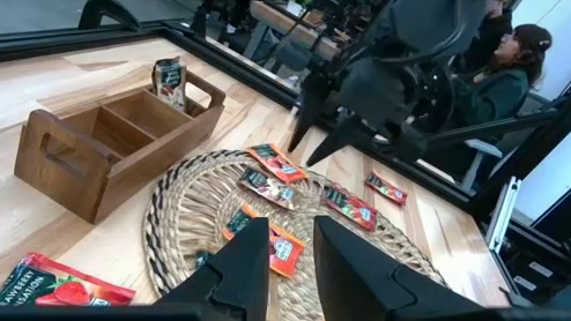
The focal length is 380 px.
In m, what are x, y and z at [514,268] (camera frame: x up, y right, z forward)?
(-0.224, 0.473, 0.797)

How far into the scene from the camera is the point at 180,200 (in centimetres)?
35.0

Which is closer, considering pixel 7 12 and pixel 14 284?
pixel 14 284

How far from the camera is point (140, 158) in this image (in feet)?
0.999

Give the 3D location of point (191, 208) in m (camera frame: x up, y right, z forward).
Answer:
(-0.045, -0.089, 0.348)

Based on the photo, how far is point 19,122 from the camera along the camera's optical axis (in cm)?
33.2

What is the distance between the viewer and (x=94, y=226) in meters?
0.280

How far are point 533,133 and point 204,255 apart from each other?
26.53 inches

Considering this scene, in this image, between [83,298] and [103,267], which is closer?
[83,298]

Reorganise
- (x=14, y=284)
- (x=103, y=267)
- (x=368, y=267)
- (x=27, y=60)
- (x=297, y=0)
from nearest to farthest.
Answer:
1. (x=368, y=267)
2. (x=14, y=284)
3. (x=103, y=267)
4. (x=27, y=60)
5. (x=297, y=0)

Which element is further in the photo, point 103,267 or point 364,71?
point 364,71

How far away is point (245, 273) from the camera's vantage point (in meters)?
0.070

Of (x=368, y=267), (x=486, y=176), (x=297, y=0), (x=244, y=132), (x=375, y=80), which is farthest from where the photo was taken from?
(x=297, y=0)

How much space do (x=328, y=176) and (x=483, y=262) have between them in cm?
28.4

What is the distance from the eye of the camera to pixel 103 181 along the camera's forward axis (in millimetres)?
266

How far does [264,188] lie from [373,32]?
20.4cm

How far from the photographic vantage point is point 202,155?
17.16 inches

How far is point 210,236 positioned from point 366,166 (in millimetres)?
432

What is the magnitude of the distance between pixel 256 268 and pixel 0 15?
2999mm

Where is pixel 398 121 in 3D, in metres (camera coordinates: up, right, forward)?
(0.033, 0.097, 0.334)

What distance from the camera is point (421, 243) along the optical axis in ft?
1.818

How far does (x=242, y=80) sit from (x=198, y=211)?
1.478ft

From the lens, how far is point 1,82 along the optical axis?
36.8cm
